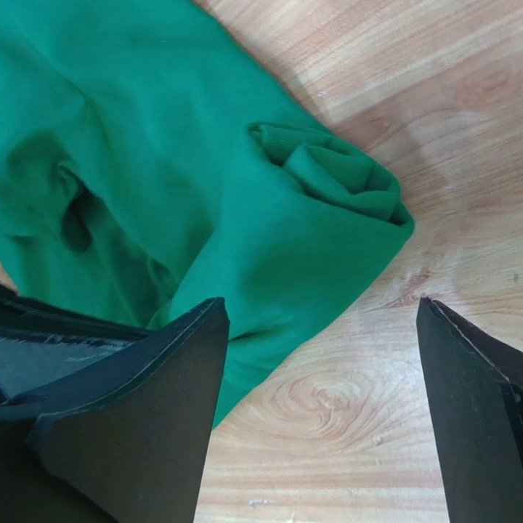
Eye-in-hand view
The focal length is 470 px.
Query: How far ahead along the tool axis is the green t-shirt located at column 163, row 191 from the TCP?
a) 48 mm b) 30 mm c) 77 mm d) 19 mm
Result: c) 77 mm
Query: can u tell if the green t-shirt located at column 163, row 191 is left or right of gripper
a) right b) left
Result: b) left
